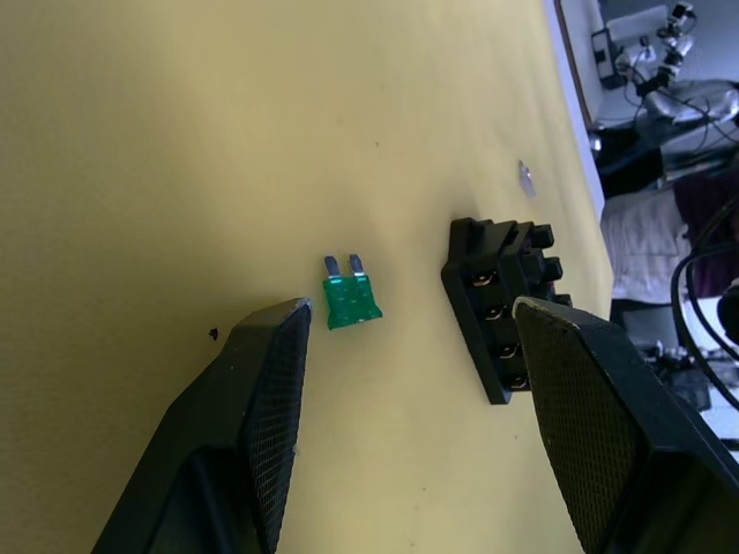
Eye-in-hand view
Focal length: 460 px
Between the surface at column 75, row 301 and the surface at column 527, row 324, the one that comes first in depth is the surface at column 75, row 301.
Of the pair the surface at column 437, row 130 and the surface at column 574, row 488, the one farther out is the surface at column 437, row 130.
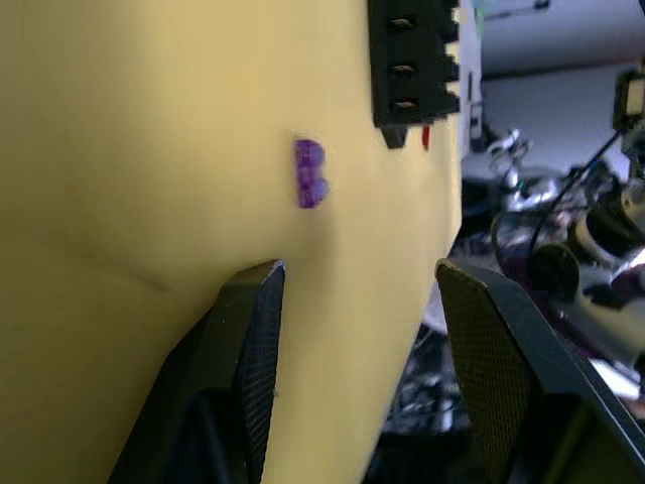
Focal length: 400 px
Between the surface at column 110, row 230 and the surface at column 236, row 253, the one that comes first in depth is the surface at column 110, row 230.
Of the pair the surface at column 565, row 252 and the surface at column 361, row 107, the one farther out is the surface at column 565, row 252.
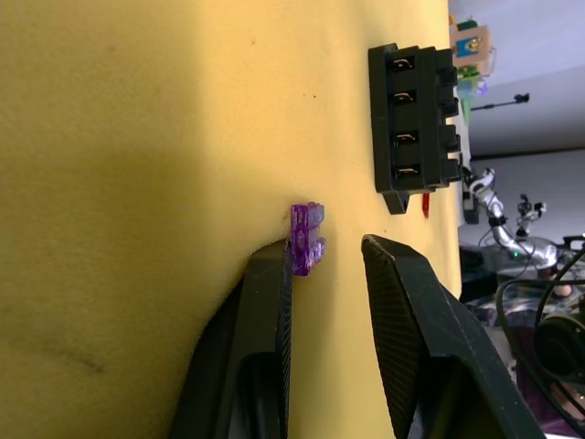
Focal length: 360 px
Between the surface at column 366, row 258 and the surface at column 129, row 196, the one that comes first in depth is the surface at column 129, row 196.
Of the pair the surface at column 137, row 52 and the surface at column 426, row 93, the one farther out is the surface at column 426, row 93.
